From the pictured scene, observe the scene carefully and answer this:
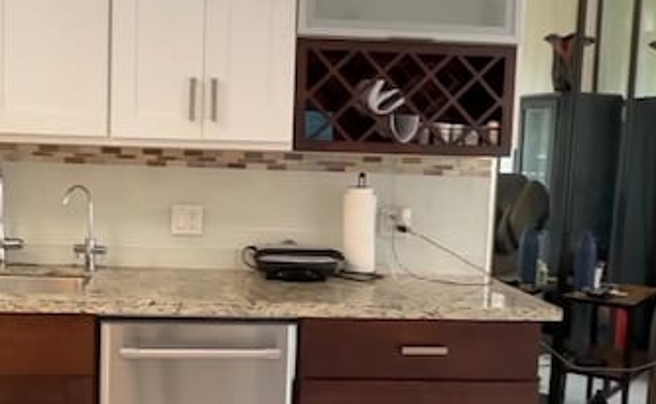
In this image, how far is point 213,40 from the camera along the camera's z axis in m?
2.32

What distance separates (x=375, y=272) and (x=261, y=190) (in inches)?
20.2

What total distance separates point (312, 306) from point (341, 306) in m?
0.09

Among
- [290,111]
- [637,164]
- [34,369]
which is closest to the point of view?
[34,369]

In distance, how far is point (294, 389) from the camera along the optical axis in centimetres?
212

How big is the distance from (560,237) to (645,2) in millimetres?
1618

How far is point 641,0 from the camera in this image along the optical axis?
4.43 meters

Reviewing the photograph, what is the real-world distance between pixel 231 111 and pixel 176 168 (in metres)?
0.39

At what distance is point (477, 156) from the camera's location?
2596mm

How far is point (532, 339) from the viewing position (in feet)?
7.43

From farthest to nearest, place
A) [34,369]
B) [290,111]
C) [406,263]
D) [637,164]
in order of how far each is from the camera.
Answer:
[637,164]
[406,263]
[290,111]
[34,369]

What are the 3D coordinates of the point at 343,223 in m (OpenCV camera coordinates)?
(0.05, 0.08, 2.65)

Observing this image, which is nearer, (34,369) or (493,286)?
(34,369)

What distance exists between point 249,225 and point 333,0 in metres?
0.84

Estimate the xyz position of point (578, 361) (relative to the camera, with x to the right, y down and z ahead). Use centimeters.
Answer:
(107, 70, 336)

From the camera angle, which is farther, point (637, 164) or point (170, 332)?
point (637, 164)

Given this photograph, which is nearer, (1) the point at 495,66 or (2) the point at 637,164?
(1) the point at 495,66

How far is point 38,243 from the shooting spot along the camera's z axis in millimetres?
2515

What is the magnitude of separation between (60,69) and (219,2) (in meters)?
0.55

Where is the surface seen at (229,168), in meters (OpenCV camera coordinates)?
(-0.36, -0.12, 2.65)

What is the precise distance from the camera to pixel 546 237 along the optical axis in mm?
3884

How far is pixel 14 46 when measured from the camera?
2.18 m

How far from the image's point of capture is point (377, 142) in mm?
2480
